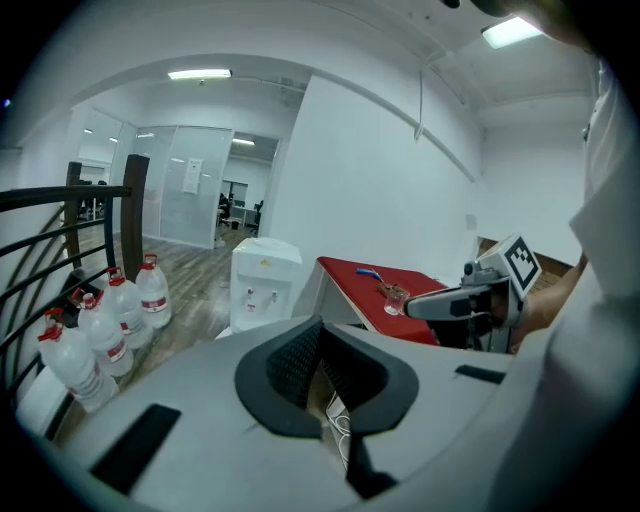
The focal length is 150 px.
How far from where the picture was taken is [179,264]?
1.773 meters

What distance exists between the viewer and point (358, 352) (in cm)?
6.6

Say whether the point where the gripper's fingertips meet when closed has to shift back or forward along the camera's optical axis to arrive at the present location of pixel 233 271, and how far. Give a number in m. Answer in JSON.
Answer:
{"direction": "forward", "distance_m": 0.481}

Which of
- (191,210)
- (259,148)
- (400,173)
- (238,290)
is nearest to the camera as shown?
(238,290)

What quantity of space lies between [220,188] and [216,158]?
0.609 m

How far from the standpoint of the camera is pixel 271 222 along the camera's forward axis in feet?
3.281

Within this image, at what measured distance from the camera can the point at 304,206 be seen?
3.373 feet

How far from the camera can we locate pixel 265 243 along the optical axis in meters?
0.742

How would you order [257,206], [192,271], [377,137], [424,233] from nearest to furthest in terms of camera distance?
1. [377,137]
2. [424,233]
3. [192,271]
4. [257,206]

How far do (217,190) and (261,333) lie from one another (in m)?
3.375

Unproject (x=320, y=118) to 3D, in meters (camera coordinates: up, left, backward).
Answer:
(0.983, 0.002, -0.876)

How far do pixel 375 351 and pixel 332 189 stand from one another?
111.0 centimetres

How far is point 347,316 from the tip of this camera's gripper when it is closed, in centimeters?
145.5

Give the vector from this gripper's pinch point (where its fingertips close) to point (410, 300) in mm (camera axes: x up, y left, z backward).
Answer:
(-6, -107, -63)

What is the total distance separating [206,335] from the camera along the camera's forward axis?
0.945 m

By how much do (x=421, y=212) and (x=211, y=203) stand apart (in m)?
3.413

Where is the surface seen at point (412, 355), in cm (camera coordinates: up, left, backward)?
(-4.7, -4.2, -5.5)

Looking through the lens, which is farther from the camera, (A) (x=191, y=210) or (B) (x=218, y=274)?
(A) (x=191, y=210)

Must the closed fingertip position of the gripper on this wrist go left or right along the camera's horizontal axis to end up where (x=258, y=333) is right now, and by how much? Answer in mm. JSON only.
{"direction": "left", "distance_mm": 42}

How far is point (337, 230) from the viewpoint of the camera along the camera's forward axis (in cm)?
113.7

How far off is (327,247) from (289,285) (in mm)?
553

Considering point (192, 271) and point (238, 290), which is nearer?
point (238, 290)

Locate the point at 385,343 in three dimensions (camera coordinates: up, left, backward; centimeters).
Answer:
(-4.8, -3.5, -7.0)

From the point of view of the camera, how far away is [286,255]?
2.218 feet

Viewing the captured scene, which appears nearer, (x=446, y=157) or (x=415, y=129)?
(x=415, y=129)

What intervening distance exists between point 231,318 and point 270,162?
507.9 cm

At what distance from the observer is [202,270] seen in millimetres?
1864
